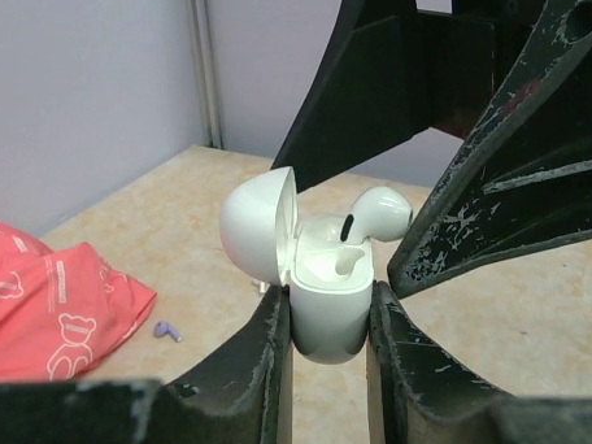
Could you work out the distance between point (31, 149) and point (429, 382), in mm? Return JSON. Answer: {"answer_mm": 713}
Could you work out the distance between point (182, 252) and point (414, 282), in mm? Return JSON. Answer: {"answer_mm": 555}
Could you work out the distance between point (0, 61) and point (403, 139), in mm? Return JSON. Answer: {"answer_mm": 585}
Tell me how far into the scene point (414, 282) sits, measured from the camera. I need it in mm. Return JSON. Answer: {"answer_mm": 132}
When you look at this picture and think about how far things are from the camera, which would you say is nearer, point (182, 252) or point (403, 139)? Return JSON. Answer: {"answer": "point (403, 139)"}
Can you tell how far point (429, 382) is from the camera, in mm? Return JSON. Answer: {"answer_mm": 78}
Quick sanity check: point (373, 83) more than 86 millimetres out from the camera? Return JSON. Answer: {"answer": true}
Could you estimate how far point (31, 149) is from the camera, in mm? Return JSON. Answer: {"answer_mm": 680}
